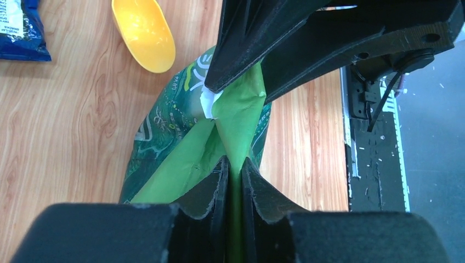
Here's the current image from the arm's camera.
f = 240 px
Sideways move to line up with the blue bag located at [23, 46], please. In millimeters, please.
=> 214 to the left
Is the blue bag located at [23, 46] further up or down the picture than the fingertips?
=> up
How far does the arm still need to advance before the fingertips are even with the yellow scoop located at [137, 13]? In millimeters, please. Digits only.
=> 235
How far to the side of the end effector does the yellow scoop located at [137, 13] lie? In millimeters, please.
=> 129 to the left
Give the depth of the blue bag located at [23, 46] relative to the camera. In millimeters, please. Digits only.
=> 237
